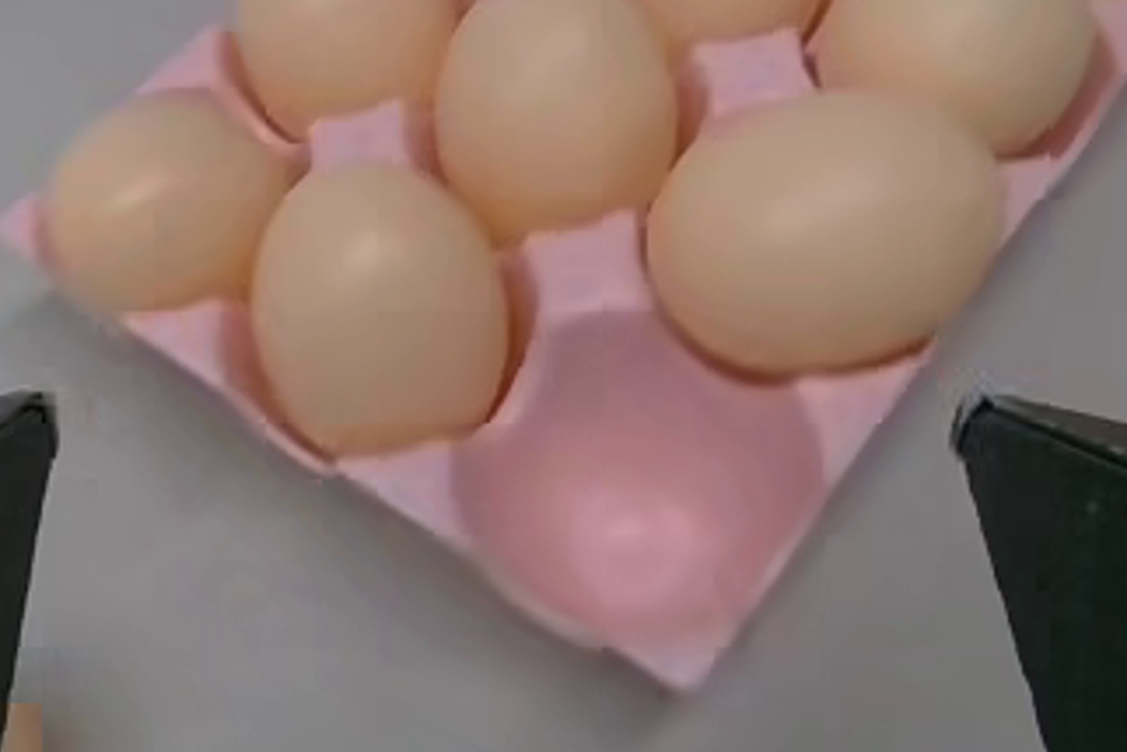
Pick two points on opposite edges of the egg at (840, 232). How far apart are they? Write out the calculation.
True size ≈ 4.9 cm
Edges: (649, 232), (1002, 232)
Size in the image = 1002 - 649 = 353 px
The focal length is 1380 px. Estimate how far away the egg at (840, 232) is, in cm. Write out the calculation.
Depth = focal length · true size / size in the image = 1380 · 4.9 / 353 = 19.2 cm
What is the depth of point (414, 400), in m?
0.194
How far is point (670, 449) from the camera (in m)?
0.203
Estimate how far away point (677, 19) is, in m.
0.228
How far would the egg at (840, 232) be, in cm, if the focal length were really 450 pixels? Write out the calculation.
Depth = focal length · true size / size in the image = 450 · 4.9 / 353 = 6.2 cm
